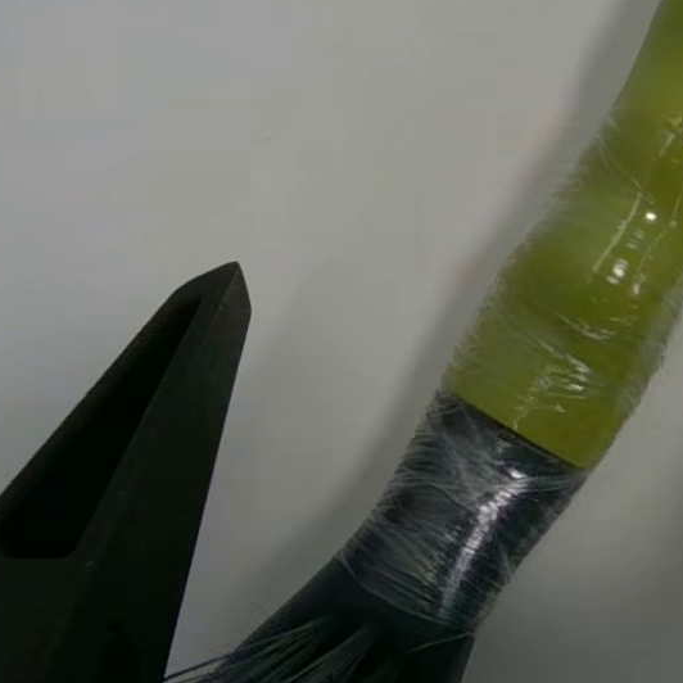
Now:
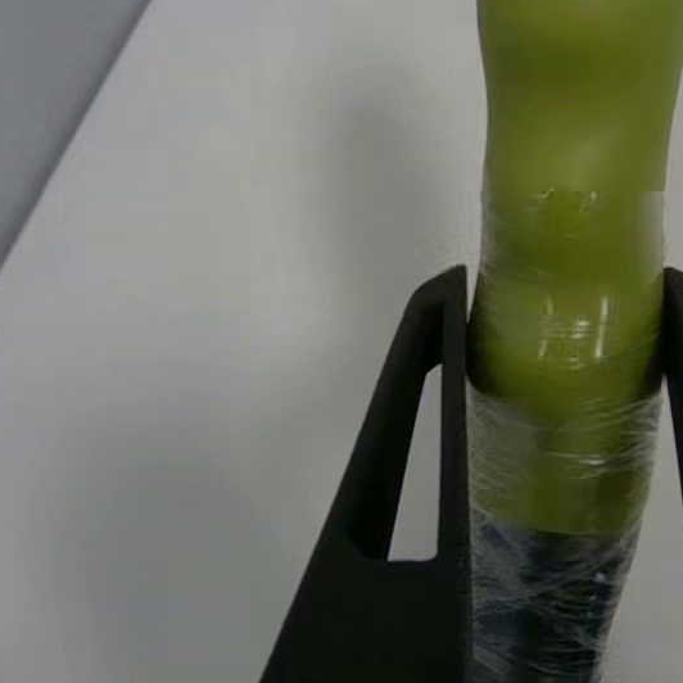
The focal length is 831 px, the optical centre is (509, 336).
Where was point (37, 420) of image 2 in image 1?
out of view
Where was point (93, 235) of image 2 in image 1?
out of view
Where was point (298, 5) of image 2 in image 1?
out of view
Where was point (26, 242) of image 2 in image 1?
out of view
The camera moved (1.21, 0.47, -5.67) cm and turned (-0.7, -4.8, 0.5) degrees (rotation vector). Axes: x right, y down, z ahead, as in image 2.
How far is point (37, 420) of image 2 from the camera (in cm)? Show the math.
In image 1: out of view, so can't triangulate
Estimated depth ≈ 24.0 cm
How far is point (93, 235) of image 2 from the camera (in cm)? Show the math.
In image 1: out of view, so can't triangulate
Estimated depth ≈ 23.9 cm
